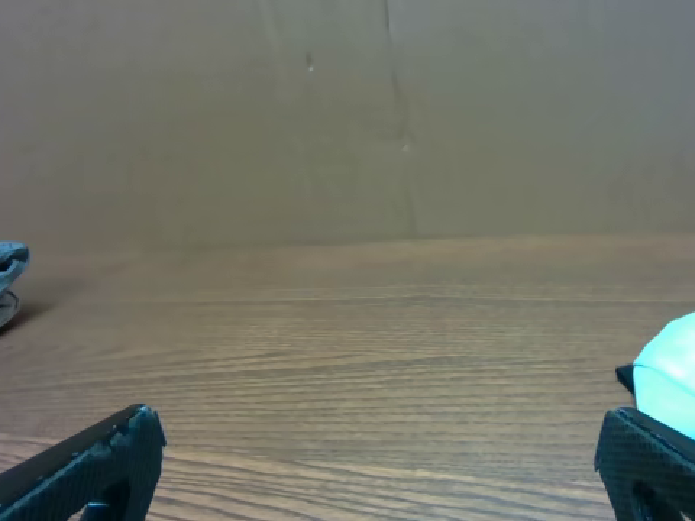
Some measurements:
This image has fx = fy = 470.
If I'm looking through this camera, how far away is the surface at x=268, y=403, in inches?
15.3 in
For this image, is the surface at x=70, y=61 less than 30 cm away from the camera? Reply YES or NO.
NO
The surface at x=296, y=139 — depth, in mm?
616 mm
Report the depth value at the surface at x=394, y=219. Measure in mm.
635 mm
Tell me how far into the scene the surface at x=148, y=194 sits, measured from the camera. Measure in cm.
71.8 cm
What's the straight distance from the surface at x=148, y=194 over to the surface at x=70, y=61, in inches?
7.7 in
